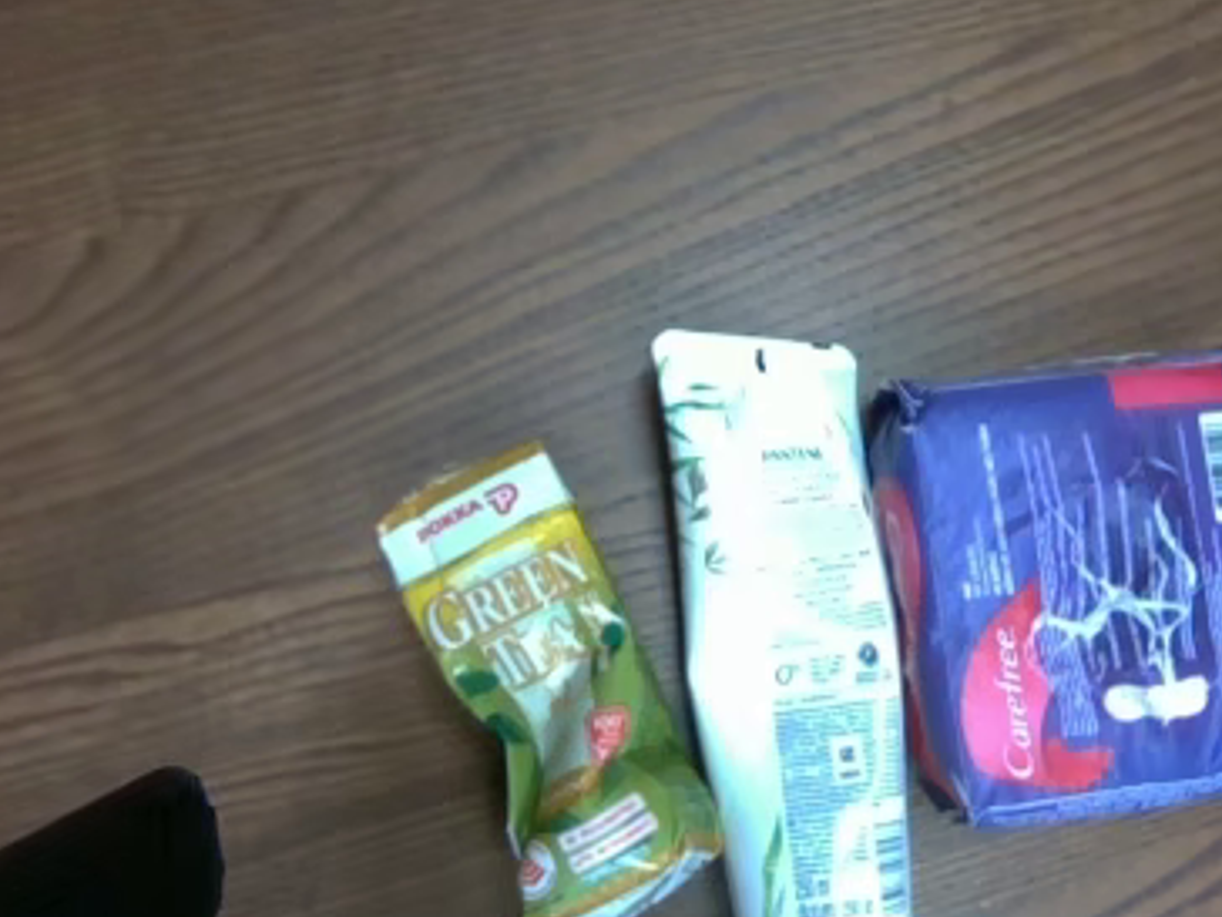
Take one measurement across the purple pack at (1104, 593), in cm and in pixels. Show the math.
Real span ≈ 12.7 cm
Opposite edges: (1071, 369), (1136, 811)
Apparent span = √((1136 - 1071)² + (811 - 369)²) = 447 px
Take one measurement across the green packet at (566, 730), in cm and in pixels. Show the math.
Real span ≈ 12.8 cm
Opposite edges: (472, 468), (632, 914)
Apparent span = √((632 - 472)² + (914 - 468)²) = 474 px
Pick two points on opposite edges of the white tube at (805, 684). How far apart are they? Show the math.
Real span ≈ 6.0 cm
Opposite edges: (694, 697), (897, 674)
Apparent span = √((897 - 694)² + (697 - 674)²) = 204 px
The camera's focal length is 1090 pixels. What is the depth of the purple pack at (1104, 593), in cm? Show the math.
Distance from the camera = focal length · real span / apparent span = 1090 · 12.7 / 447 = 31.0 cm
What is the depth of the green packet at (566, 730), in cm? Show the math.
Distance from the camera = focal length · real span / apparent span = 1090 · 12.8 / 474 = 29.4 cm
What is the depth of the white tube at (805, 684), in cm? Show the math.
Distance from the camera = focal length · real span / apparent span = 1090 · 6.0 / 204 = 32.1 cm
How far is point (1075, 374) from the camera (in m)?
0.327
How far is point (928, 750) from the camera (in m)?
0.310
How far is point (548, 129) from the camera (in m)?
0.369
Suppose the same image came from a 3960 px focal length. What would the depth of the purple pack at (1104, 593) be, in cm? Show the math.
Distance from the camera = focal length · real span / apparent span = 3960 · 12.7 / 447 = 112.5 cm
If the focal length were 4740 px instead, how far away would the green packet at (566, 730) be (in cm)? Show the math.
Distance from the camera = focal length · real span / apparent span = 4740 · 12.8 / 474 = 128.0 cm
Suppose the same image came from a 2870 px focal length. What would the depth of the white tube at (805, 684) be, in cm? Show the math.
Distance from the camera = focal length · real span / apparent span = 2870 · 6.0 / 204 = 84.4 cm
